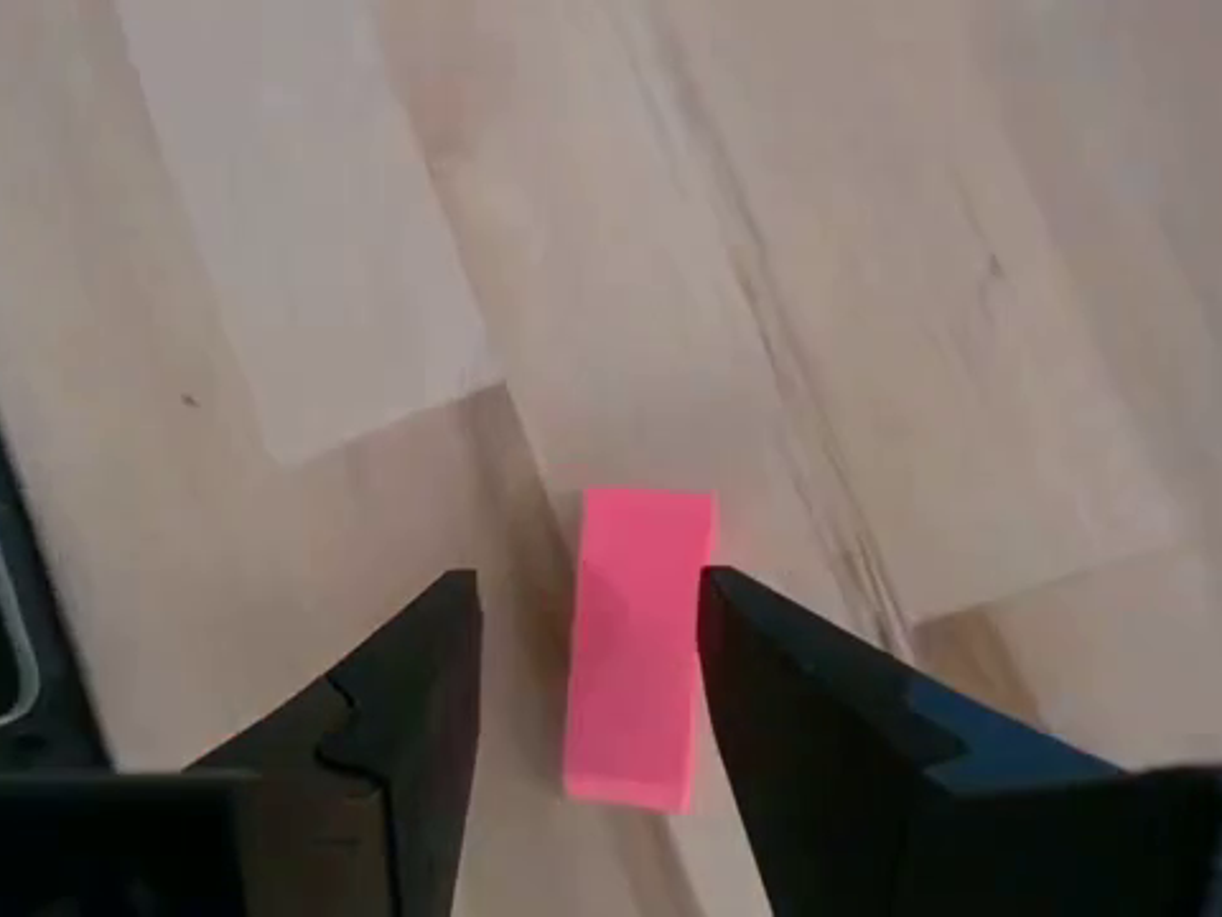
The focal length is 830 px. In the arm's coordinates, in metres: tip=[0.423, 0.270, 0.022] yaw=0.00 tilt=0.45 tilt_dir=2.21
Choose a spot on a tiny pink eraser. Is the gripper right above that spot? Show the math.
Tiny pink eraser: pixel (640, 645)
Going straight down, the gripper lands at: (618, 585)
Offset right in the image ≈ 0.003 m
Offset up in the image ≈ -0.009 m
Image right, in the arm's axes = (cos(yaw), sin(yaw)) = (cos(0.00), sin(0.00)) = (1.000, 0.000)
Image up, in the arm's axes = (-sin(yaw), cos(yaw)) = (0.000, 1.000)
Move = offset right × image right + offset up × image up = 0.003 × (1.000, 0.000) + (-0.009) × (0.000, 1.000) = (0.003, -0.009) m
New position = tip + move = (0.423, 0.270) + (0.003, -0.009) = (0.426, 0.261) m
Length of the move = √(0.003² + (-0.009)²) = 0.009 m
Lined up (within 0.02 m)? 0.009 < 0.02, so yes
